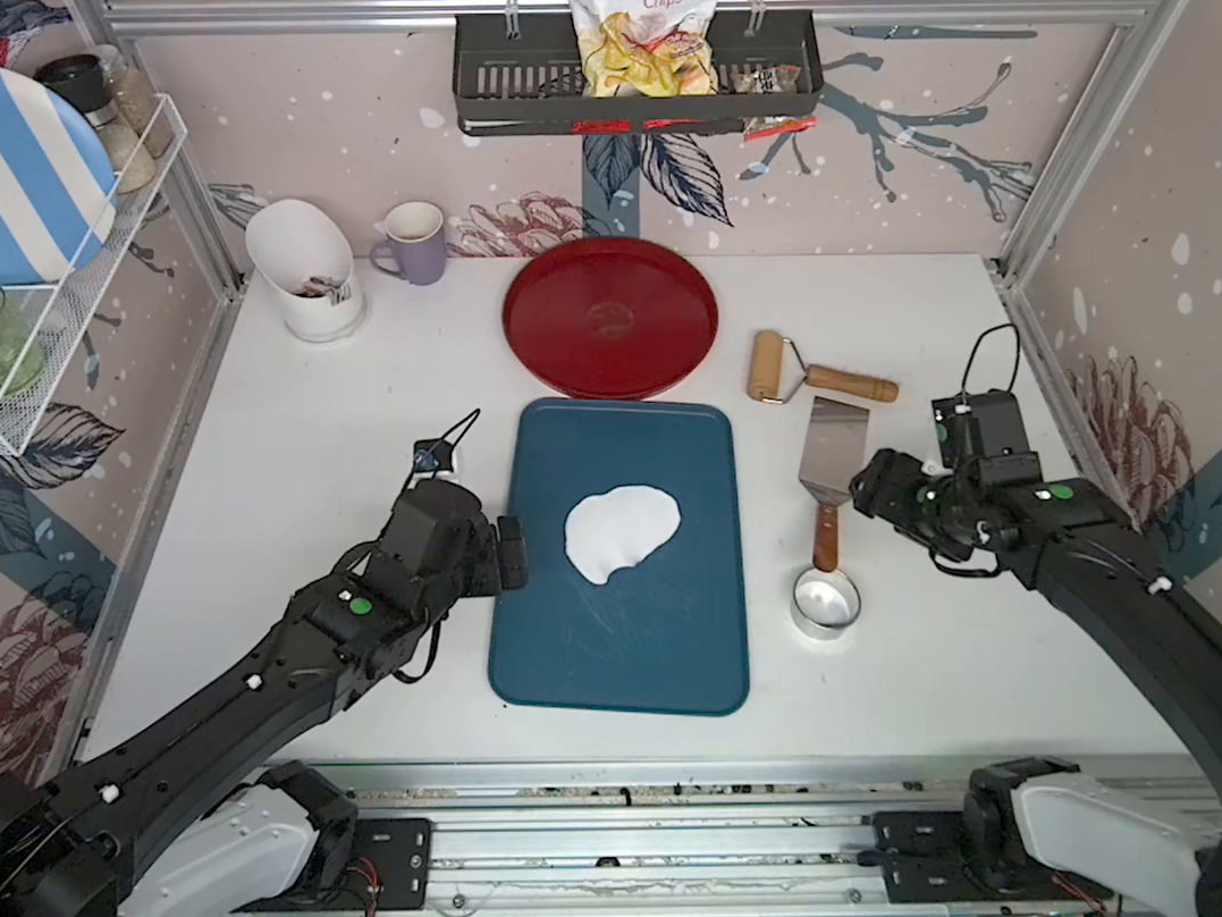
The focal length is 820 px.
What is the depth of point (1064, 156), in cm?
111.2
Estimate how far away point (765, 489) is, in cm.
99.5
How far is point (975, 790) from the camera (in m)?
0.68
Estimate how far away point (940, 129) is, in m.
1.14
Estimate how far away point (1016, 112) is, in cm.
111.4
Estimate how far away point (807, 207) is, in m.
1.23
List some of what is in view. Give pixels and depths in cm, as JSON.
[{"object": "metal spatula wooden handle", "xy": [824, 549], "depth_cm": 85.7}, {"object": "purple mug", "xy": [413, 246], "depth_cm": 116.4}, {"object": "spice jar dark lid", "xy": [86, 82], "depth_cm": 80.2}, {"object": "white cutlery holder", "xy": [303, 247], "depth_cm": 109.9}, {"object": "spice jar silver lid", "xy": [134, 100], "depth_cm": 86.9}]
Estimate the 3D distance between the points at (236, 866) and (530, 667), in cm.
34.9
